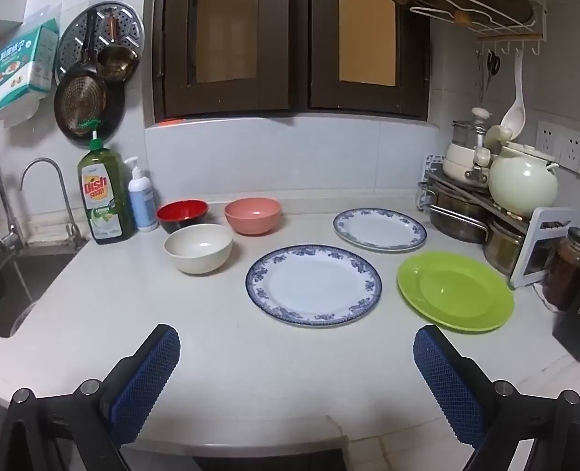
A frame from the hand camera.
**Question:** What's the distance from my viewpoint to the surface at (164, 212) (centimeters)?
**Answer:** 61.4

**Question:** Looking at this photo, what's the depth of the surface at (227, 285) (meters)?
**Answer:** 0.463

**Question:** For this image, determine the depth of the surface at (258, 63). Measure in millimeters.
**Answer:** 551

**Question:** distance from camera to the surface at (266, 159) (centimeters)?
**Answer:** 67.7

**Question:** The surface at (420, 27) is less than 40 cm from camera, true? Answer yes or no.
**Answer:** no

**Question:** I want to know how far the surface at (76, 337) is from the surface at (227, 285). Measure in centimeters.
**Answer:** 27.1

